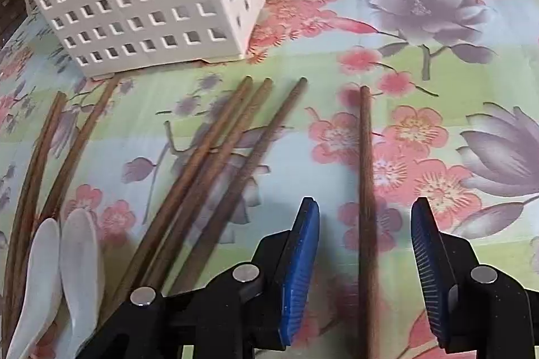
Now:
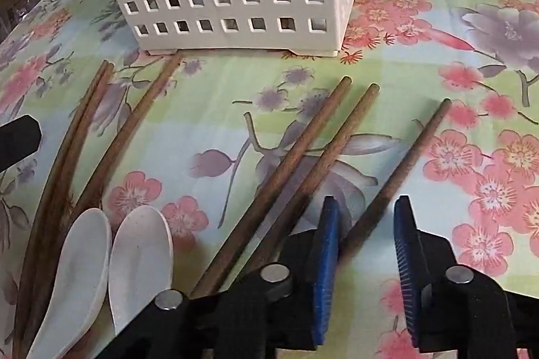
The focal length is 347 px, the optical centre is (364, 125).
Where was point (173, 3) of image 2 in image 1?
[101, 33]
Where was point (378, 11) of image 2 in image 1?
[288, 9]
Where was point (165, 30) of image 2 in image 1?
[100, 57]
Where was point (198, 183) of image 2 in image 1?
[128, 187]
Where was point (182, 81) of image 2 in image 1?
[119, 100]
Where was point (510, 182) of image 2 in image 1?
[401, 157]
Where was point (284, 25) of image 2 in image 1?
[191, 38]
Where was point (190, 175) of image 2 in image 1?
[123, 181]
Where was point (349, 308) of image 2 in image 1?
hidden
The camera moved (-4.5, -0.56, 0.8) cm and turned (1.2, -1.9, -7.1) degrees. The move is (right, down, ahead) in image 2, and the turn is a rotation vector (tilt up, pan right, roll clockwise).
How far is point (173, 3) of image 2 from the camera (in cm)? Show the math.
Same point in image 1: (101, 33)
Lens distortion: too large to triangulate
Depth by eye: about 16.9 cm
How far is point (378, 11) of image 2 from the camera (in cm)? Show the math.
Same point in image 1: (288, 9)
Lens distortion: too large to triangulate
Depth by eye: about 22.4 cm
